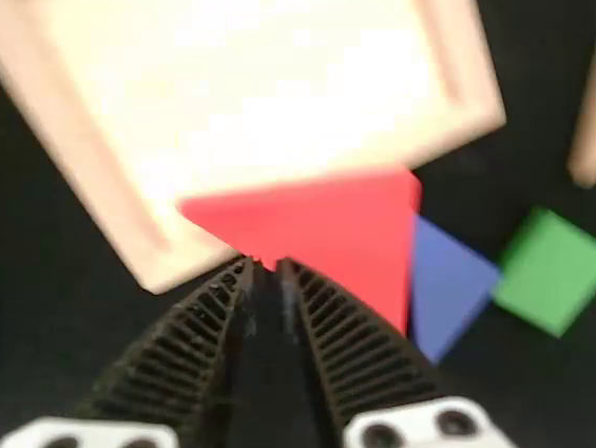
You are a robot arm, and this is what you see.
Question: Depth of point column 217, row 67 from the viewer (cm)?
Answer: 14 centimetres

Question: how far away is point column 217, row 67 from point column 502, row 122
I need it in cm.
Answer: 10 centimetres

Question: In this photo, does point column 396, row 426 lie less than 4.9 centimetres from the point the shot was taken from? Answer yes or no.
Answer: no

